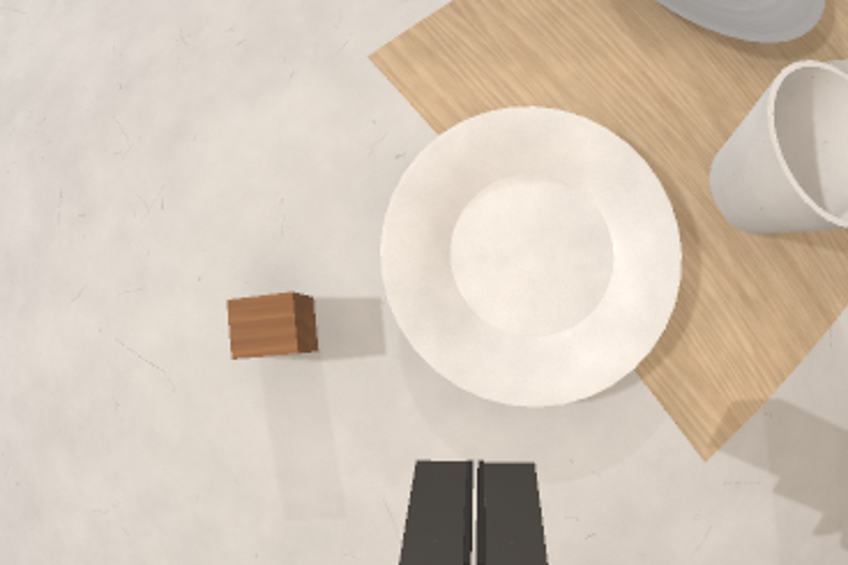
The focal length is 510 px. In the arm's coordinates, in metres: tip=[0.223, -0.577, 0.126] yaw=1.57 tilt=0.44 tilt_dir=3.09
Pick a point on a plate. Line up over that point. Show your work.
Plate: pixel (531, 257)
Where the gripper would land: (470, 418)
Offset right in the picture ≈ 0.027 m
Offset up in the picture ≈ 0.076 m
Picture right, in the arm's axes = (cos(yaw), sin(yaw)) = (cos(1.57), sin(1.57)) = (0.001, 1.000)
Picture up, in the arm's axes = (-sin(yaw), cos(yaw)) = (-1.000, 0.001)
Move = offset right · picture right + offset up · picture up = 0.027 · (0.001, 1.000) + 0.076 · (-1.000, 0.001) = (-0.076, 0.027) m
New position = tip + move = (0.223, -0.577) + (-0.076, 0.027) = (0.147, -0.550) m
Distance to move = √((-0.076)² + 0.027²) = 0.081 m
Already lined up (within 0.02 m)? 0.081 ≥ 0.02, so no
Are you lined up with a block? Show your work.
Block: pixel (273, 326)
Where the gripper would land: (470, 418)
Offset right in the picture ≈ -0.086 m
Offset up in the picture ≈ 0.041 m
Picture right, in the arm's axes = (cos(yaw), sin(yaw)) = (cos(1.57), sin(1.57)) = (0.001, 1.000)
Picture up, in the arm's axes = (-sin(yaw), cos(yaw)) = (-1.000, 0.001)
Move = offset right · picture right + offset up · picture up = -0.086 · (0.001, 1.000) + 0.041 · (-1.000, 0.001) = (-0.041, -0.086) m
New position = tip + move = (0.223, -0.577) + (-0.041, -0.086) = (0.182, -0.663) m
Distance to move = √((-0.041)² + (-0.086)²) = 0.095 m
Lined up (within 0.02 m)? 0.095 ≥ 0.02, so no
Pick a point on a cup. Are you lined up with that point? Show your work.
Cup: pixel (816, 151)
Where the gripper would land: (470, 418)
Offset right in the picture ≈ 0.176 m
Offset up in the picture ≈ 0.135 m
Picture right, in the arm's axes = (cos(yaw), sin(yaw)) = (cos(1.57), sin(1.57)) = (0.001, 1.000)
Picture up, in the arm's axes = (-sin(yaw), cos(yaw)) = (-1.000, 0.001)
Move = offset right · picture right + offset up · picture up = 0.176 · (0.001, 1.000) + 0.135 · (-1.000, 0.001) = (-0.135, 0.176) m
New position = tip + move = (0.223, -0.577) + (-0.135, 0.176) = (0.088, -0.401) m
Distance to move = √((-0.135)² + 0.176²) = 0.222 m
Lined up (within 0.02 m)? 0.222 ≥ 0.02, so no
